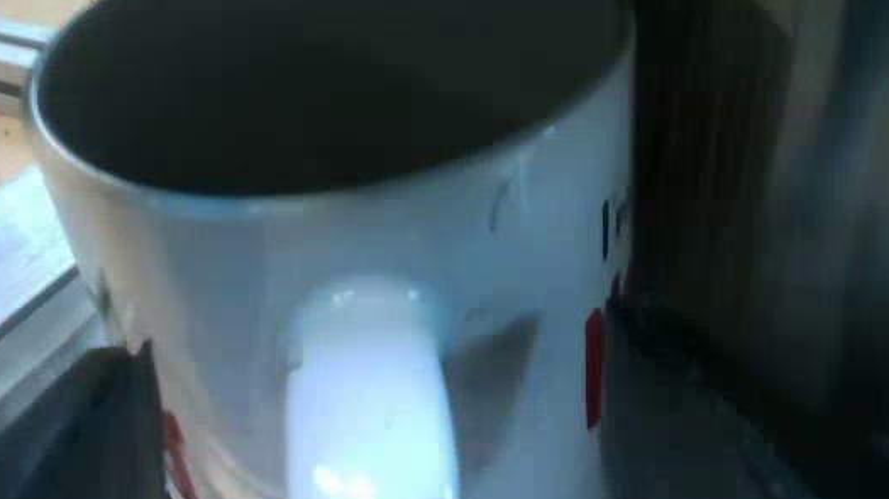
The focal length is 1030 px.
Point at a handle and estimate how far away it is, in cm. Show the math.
Pixel: (369, 442)
Endpoints: (286, 420), (448, 412)
Size in pixels = sqrt((448 - 286)^2 + (420 - 412)^2) = 162 px
Physical size: about 1.6 cm
Depth = focal length * physical size / size in pixels = 1030 * 1.6 / 162 = 10.2 cm
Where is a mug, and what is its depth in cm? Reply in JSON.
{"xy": [378, 340], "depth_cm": 10.5}
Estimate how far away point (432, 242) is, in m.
0.11
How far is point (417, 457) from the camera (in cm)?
9.3
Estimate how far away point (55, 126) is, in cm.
12.8
